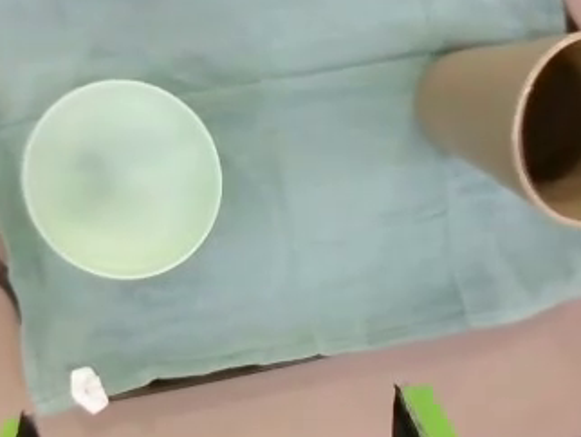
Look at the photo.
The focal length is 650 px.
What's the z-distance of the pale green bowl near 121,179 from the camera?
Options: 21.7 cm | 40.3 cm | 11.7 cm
40.3 cm
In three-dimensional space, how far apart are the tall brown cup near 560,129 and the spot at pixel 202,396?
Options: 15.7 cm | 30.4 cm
30.4 cm
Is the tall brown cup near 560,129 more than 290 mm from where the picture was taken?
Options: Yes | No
Yes
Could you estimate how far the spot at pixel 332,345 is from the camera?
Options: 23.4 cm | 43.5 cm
43.5 cm
